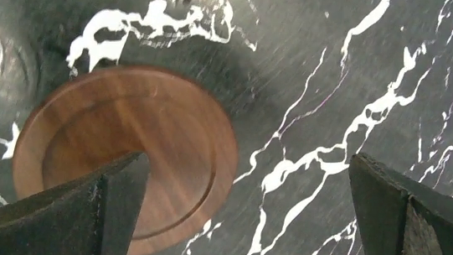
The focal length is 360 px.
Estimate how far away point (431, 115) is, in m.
0.220
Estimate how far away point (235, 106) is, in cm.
16.8
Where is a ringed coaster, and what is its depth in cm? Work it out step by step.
Position in the image: (125, 110)
Endpoints: (41, 105), (224, 202)
Span in pixels = √((224 − 41)² + (202 − 105)²) = 207 px
Physical span ≈ 9.0 cm
Distance from the camera = focal length × physical span / span in pixels = 360 × 9.0 / 207 = 15.7 cm
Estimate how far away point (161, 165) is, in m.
0.158
